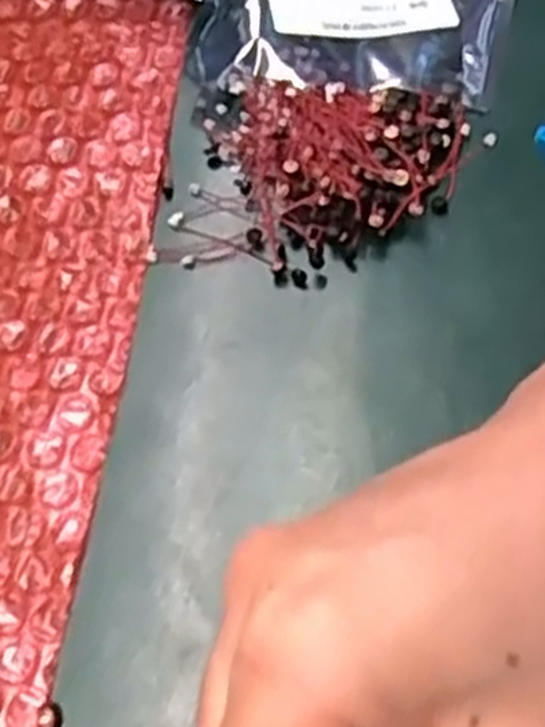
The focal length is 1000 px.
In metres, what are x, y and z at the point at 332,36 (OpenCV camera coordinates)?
(0.018, -0.102, 0.304)

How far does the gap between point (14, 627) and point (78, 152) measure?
0.450 ft

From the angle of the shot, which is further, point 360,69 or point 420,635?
point 360,69

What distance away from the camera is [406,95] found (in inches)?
11.46

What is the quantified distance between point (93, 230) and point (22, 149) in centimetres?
3.9

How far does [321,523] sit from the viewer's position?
0.160 meters

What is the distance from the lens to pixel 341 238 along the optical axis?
27.7 cm

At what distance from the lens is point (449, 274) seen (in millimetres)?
277

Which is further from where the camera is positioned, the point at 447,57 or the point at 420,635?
the point at 447,57

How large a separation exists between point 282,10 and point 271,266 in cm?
8.6

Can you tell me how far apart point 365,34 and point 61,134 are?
3.92 inches

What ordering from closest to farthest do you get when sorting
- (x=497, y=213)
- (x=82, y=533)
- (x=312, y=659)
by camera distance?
(x=312, y=659)
(x=82, y=533)
(x=497, y=213)

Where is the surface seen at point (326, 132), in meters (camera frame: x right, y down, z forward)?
(0.016, -0.068, 0.288)

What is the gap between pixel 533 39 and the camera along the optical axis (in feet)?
1.008

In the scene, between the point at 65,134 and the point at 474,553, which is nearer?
the point at 474,553

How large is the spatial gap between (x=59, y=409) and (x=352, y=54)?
0.139 metres

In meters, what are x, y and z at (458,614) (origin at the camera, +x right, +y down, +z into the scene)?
(0.027, 0.036, 0.145)

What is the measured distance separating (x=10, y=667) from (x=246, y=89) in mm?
169

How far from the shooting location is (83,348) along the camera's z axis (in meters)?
0.276

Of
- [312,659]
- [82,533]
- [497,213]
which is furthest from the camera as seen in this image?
[497,213]

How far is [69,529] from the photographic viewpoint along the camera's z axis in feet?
0.837

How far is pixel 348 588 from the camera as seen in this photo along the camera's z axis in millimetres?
146

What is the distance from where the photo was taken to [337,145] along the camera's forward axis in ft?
0.936
